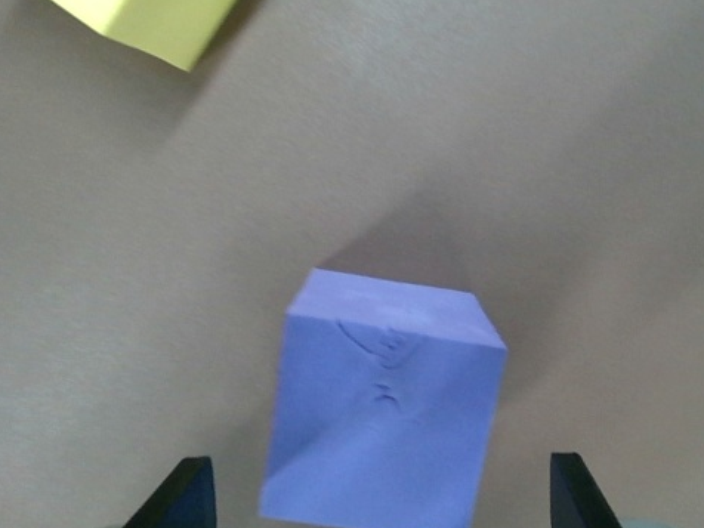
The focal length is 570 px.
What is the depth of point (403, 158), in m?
0.201
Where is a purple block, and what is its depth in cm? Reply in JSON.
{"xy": [389, 364], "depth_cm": 15.4}
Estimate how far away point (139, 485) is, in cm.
21.5
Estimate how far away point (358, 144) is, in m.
0.199
